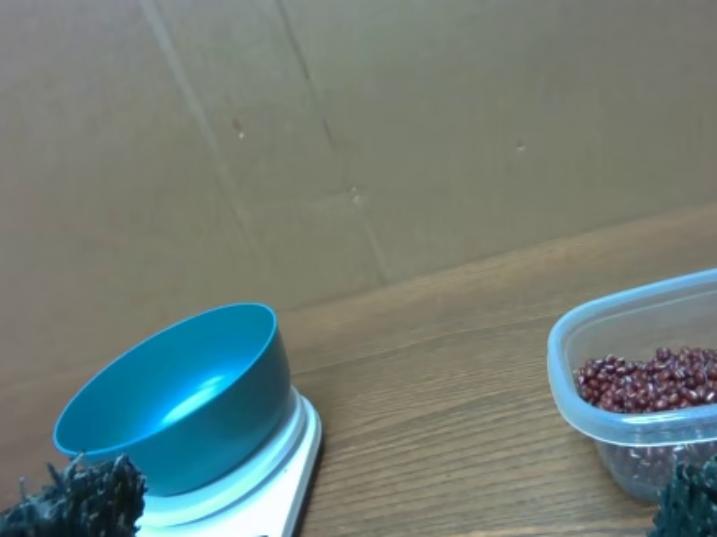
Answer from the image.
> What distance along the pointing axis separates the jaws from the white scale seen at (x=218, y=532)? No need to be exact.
roughly 7 inches
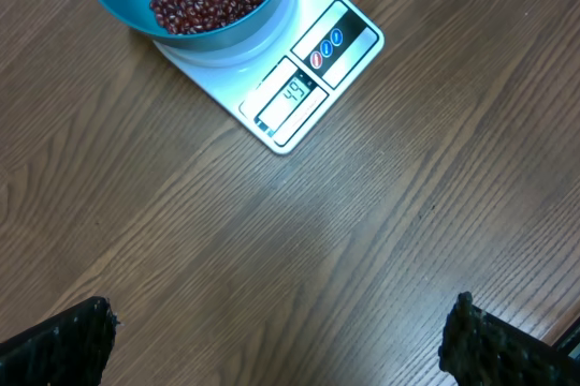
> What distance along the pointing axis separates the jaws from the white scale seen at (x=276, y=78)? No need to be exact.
roughly 11 inches
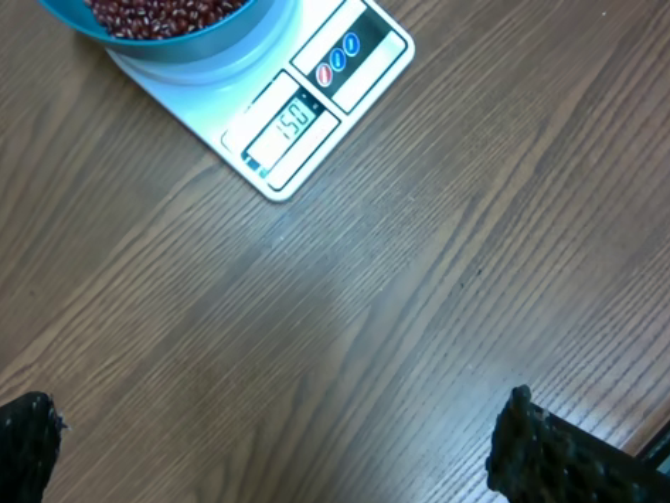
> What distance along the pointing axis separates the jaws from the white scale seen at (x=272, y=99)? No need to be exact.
roughly 10 inches
